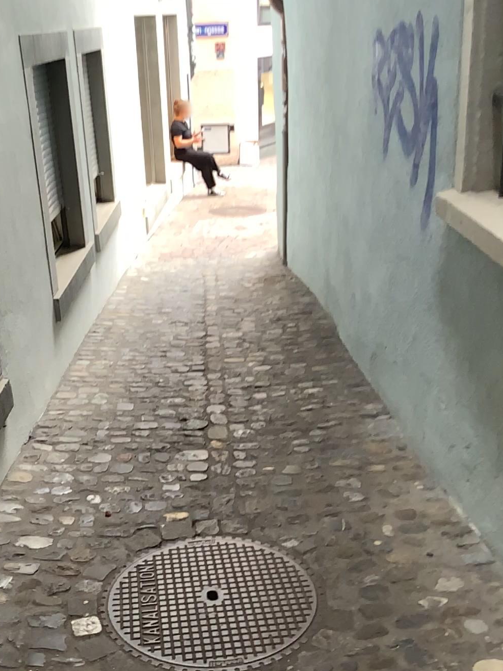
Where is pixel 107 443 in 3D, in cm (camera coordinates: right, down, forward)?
(-66, 50, 368)

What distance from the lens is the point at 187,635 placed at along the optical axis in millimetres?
2445

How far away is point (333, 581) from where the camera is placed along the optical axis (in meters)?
2.69

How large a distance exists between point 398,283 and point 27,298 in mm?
1735

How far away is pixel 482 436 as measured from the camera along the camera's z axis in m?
2.82

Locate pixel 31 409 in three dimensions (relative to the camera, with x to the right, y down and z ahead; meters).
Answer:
(-1.06, 0.36, 3.86)

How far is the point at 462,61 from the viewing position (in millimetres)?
2822

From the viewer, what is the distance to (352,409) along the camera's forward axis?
156 inches

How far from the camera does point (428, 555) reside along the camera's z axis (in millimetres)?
2774

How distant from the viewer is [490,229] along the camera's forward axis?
254 centimetres

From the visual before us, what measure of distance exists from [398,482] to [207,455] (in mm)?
848

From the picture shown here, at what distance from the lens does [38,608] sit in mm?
2534

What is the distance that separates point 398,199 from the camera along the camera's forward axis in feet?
12.3

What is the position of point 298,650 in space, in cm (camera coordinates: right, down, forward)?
(14, 92, 237)

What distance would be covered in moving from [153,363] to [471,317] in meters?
2.20

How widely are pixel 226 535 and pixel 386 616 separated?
0.72 metres
